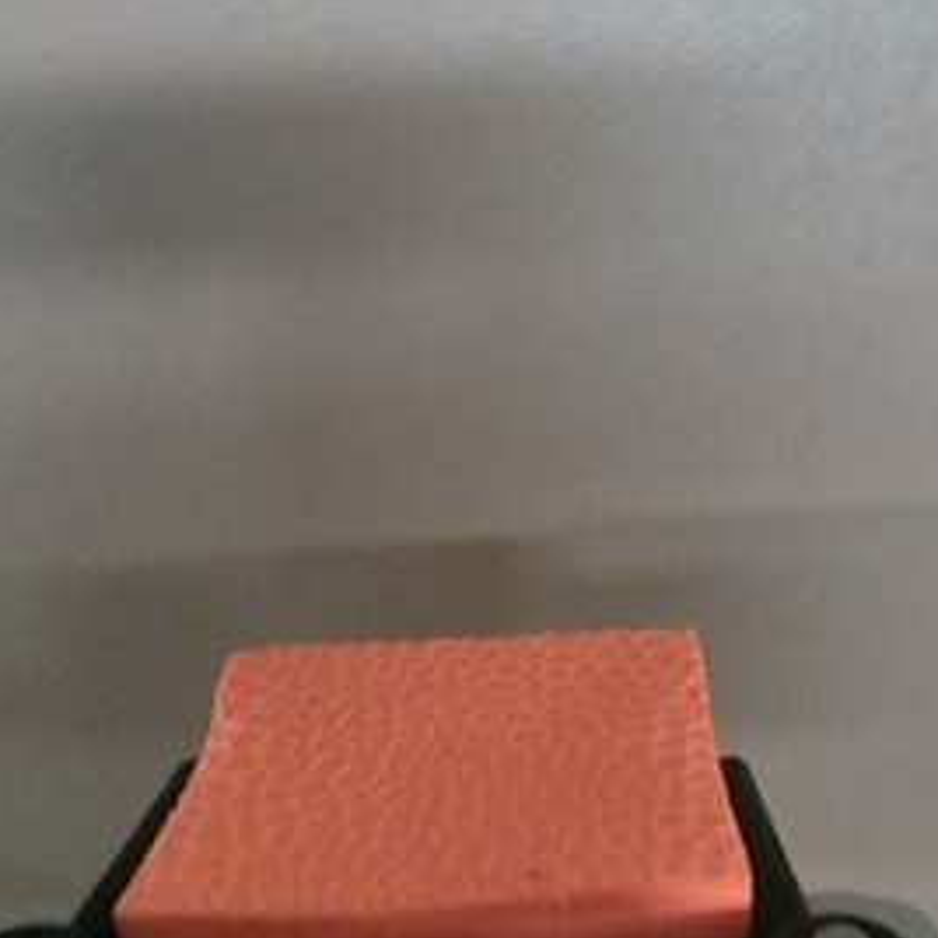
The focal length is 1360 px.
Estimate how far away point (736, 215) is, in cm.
21.6
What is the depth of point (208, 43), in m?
0.210
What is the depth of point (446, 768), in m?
0.137
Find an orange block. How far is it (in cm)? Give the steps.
Location: (432, 915)
Opposite edges: (124, 896), (747, 896)
Span in the image = 747 − 124 = 623 px
Physical span ≈ 5.6 cm
Distance = focal length × physical span / span in the image = 1360 × 5.6 / 623 = 12.2 cm
